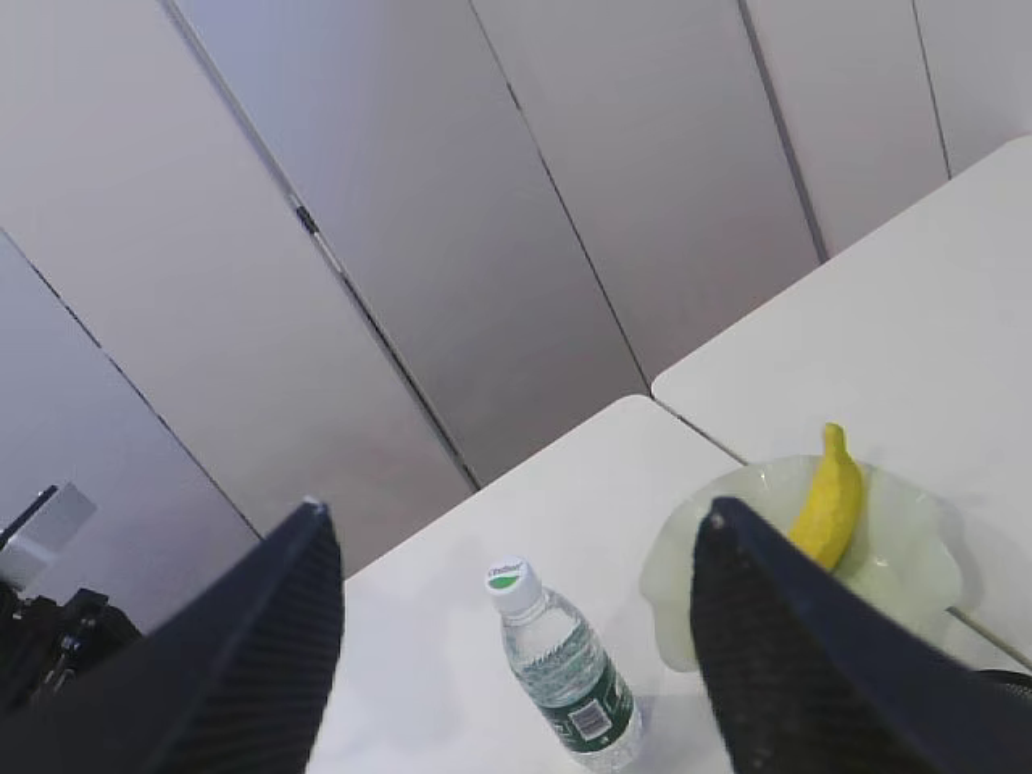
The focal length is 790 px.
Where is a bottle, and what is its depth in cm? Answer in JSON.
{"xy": [566, 665], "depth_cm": 52.1}
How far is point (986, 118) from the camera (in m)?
1.06
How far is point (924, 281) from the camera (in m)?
0.86
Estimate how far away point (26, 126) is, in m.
1.07
